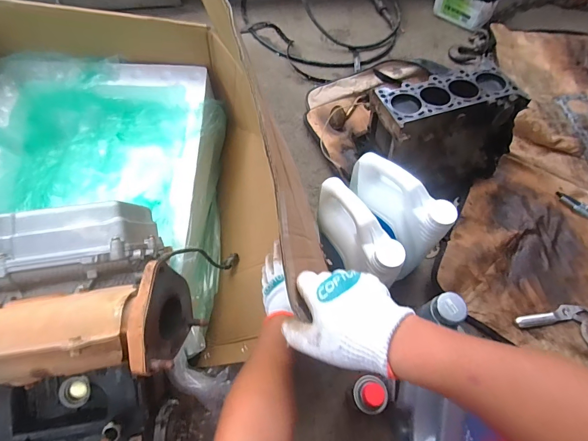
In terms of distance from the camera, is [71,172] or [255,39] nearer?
[71,172]

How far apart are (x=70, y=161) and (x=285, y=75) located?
686mm

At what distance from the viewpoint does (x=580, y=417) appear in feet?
0.88

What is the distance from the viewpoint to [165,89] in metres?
0.84

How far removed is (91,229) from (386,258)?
0.44 meters

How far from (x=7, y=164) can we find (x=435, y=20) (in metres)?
1.45

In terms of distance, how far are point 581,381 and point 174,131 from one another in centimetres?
85.8

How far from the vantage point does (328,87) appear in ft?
3.64

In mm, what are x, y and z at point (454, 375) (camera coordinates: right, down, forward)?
(144, 138, 311)

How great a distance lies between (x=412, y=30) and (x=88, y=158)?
46.94 inches

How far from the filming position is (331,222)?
0.66m

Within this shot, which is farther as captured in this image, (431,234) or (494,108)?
(494,108)

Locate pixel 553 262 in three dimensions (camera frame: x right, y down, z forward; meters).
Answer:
(0.637, 0.102, 0.827)

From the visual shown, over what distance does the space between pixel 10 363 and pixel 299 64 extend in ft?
3.59

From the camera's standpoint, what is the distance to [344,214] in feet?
2.05

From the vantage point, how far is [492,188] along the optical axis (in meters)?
0.91

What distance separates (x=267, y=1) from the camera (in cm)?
131.8

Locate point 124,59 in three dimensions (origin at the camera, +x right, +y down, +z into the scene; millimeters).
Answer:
(-408, -391, 828)

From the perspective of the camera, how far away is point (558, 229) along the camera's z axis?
86.5cm

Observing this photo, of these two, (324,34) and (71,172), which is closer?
(71,172)

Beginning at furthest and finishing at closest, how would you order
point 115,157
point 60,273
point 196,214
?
1. point 115,157
2. point 196,214
3. point 60,273

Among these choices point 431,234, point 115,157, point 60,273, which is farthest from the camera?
point 115,157

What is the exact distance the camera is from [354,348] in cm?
34.8
